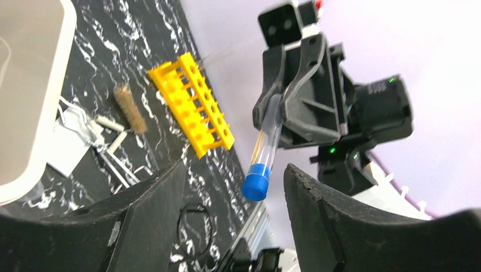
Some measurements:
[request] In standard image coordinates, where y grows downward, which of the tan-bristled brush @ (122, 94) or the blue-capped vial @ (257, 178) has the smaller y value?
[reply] the tan-bristled brush
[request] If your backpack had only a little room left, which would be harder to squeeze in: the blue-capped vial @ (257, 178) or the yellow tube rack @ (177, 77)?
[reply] the yellow tube rack
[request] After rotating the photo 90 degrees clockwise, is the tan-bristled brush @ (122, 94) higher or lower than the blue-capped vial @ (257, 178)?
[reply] higher
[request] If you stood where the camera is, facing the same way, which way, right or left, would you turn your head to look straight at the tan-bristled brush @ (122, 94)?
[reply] left
